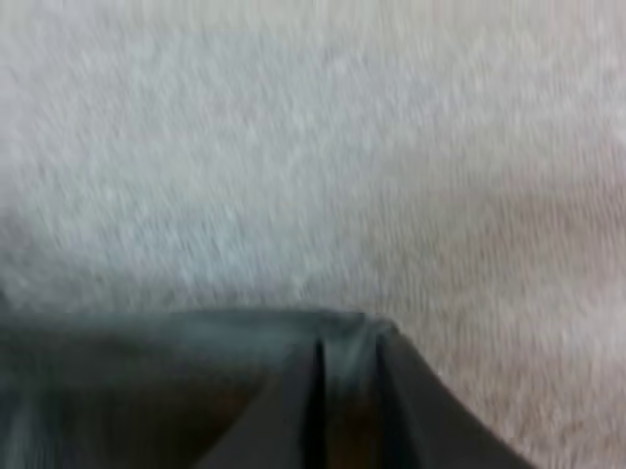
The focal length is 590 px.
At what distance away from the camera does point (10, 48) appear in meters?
0.260
